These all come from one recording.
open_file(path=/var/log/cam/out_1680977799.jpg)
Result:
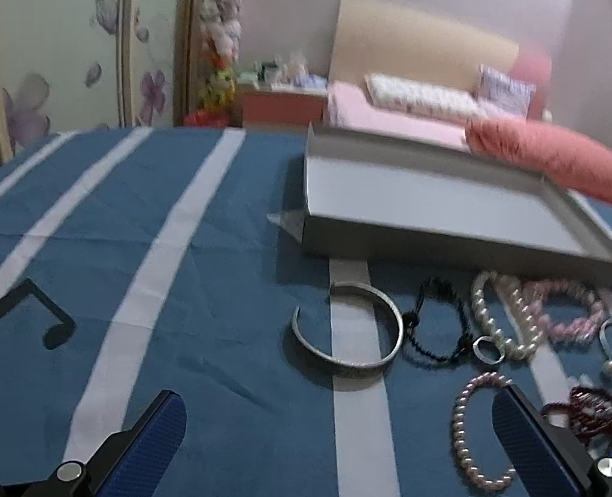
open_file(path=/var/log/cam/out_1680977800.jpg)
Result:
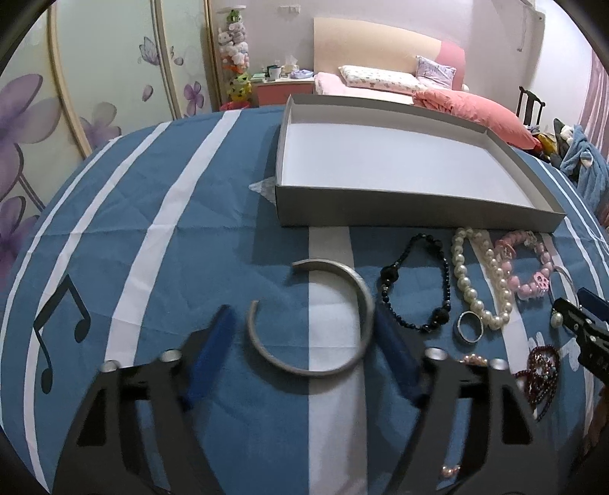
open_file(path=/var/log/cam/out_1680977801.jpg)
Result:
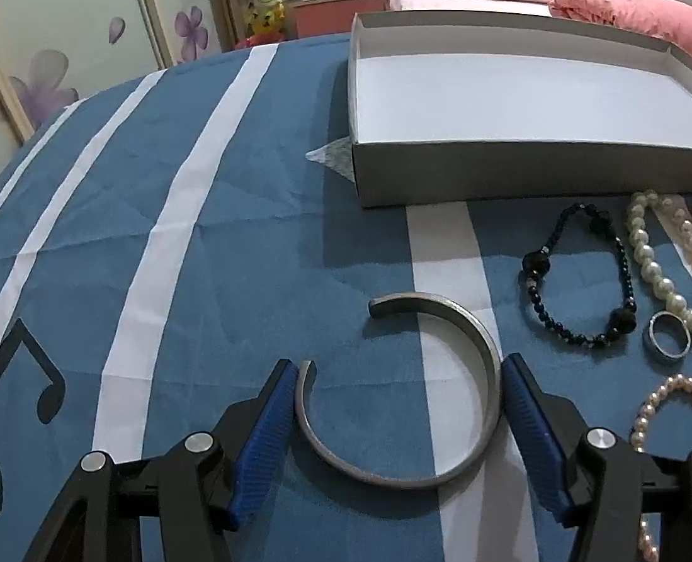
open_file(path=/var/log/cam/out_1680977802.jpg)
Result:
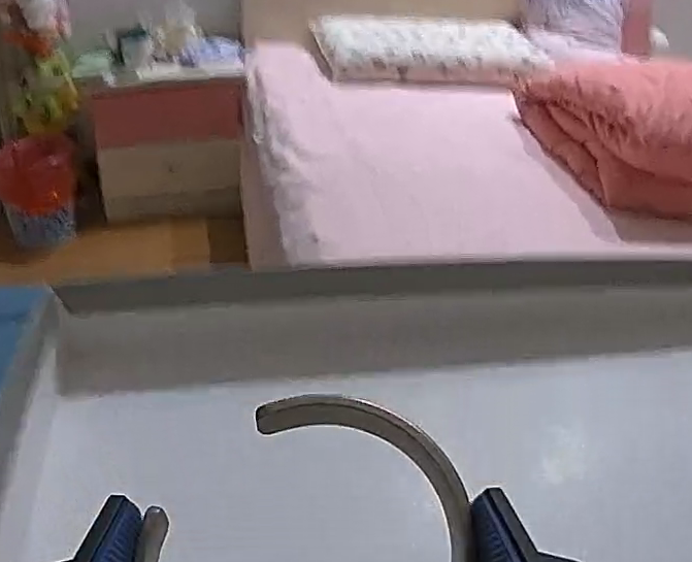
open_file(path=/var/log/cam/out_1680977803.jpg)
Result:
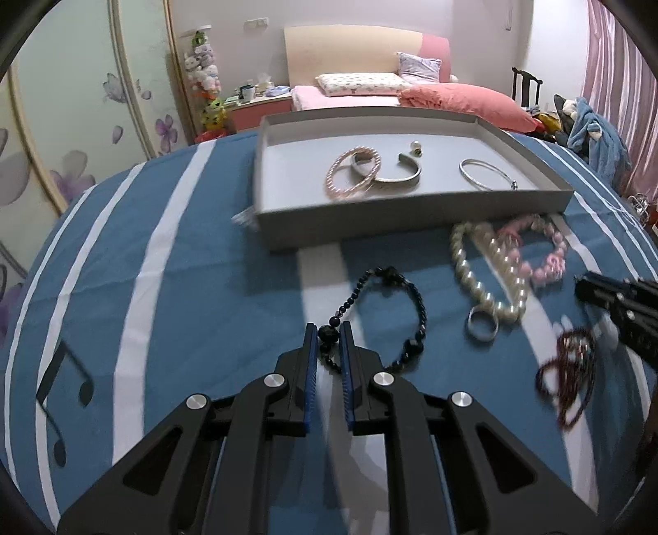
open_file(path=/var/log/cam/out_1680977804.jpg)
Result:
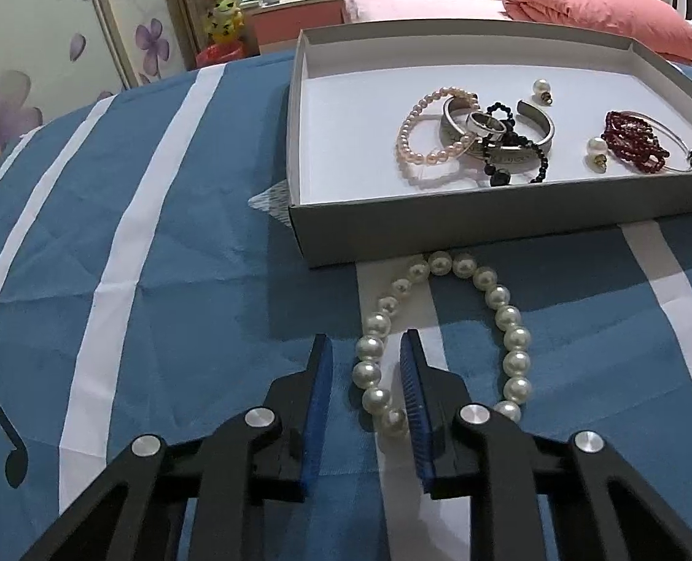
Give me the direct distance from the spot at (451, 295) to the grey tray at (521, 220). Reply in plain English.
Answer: The vector from the spot at (451, 295) to the grey tray at (521, 220) has a length of 4.3 cm.
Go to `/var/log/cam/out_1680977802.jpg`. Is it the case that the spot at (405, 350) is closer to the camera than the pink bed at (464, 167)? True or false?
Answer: true
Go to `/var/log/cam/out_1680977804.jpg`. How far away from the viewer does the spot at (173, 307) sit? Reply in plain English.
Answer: The z-distance from the camera to the spot at (173, 307) is 15.2 cm.
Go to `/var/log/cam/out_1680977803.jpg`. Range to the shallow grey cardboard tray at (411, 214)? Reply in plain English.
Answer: From the look of it, the shallow grey cardboard tray at (411, 214) is 16.1 cm from the camera.
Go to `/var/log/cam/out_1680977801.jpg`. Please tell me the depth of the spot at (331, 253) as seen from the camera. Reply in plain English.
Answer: The spot at (331, 253) is at a depth of 16.1 cm.
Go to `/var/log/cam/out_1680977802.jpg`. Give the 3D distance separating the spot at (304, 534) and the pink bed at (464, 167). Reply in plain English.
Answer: The distance of the spot at (304, 534) from the pink bed at (464, 167) is about 113.0 cm.
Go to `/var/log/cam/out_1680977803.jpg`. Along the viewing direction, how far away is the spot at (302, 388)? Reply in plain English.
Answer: From the lens, the spot at (302, 388) is about 7.3 cm away.
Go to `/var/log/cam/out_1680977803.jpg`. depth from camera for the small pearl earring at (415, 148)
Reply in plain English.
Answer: From the look of it, the small pearl earring at (415, 148) is 25.1 cm from the camera.
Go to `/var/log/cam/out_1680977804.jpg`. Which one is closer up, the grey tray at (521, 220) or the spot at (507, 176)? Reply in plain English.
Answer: For the grey tray at (521, 220) versus the spot at (507, 176), closer to the camera is the grey tray at (521, 220).
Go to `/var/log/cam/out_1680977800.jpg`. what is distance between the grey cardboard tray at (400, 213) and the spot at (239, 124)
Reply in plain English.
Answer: The actual distance between the grey cardboard tray at (400, 213) and the spot at (239, 124) is close to 24.7 cm.
